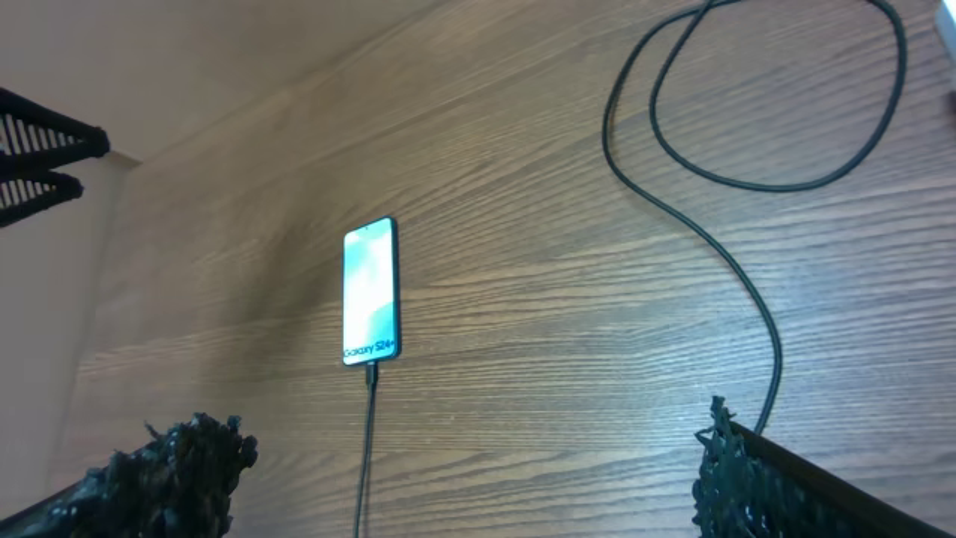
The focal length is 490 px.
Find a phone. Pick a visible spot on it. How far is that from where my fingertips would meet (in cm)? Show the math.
Where the fingertips would meet: at (472, 444), depth ≈ 9.5 cm
Phone: at (369, 259), depth ≈ 54.3 cm
Ahead = object depth - fingertip depth = 54.3 - 9.5 = 44.8 cm
Right of the fingertips ≈ -11.6 cm
Down from the fingertips ≈ -4.3 cm
Distance = sqrt(ahead^2 + right^2 + down^2) = sqrt(44.8^2 + (-11.6)^2 + (-4.3)^2) = 46.5 cm
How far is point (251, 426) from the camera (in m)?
0.579
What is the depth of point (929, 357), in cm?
29.0
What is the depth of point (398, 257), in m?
0.532
